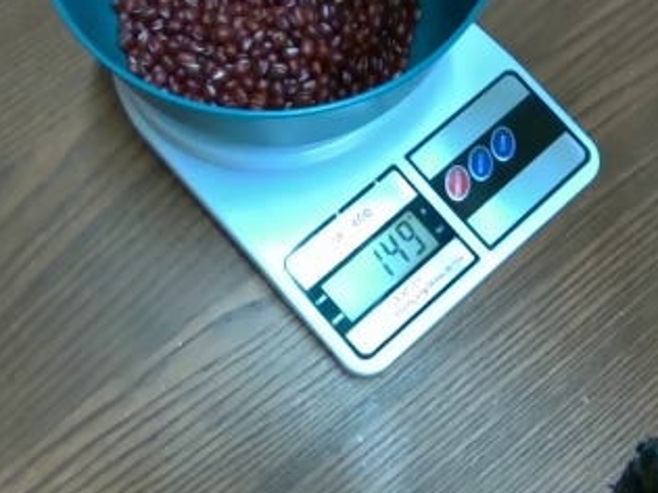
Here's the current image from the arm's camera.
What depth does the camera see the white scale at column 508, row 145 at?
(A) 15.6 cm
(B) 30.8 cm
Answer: B
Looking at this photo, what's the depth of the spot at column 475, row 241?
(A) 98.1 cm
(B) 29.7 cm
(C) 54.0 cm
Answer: B
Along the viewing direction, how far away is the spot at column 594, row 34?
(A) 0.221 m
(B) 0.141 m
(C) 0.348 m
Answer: C
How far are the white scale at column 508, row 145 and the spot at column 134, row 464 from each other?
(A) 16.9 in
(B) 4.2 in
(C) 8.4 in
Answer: C
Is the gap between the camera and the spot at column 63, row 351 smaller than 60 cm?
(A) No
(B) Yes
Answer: B
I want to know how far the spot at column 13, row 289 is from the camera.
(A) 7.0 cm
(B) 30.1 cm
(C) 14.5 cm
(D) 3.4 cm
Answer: B
